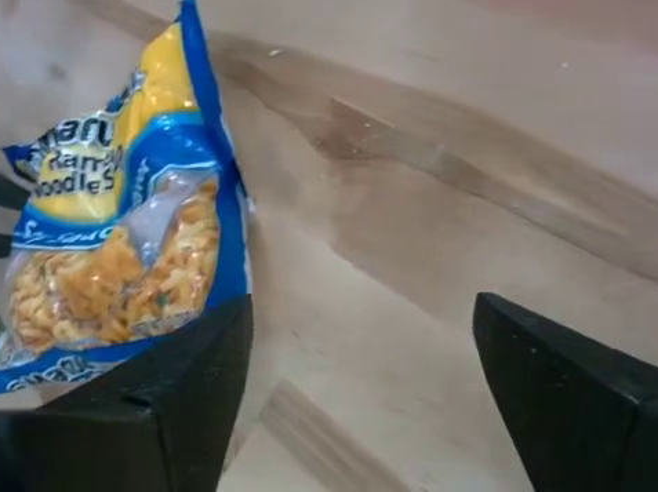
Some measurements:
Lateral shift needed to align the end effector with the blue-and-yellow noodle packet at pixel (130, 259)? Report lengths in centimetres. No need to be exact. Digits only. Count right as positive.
-8
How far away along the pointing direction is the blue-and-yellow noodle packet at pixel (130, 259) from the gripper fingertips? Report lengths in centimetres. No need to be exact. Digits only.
4
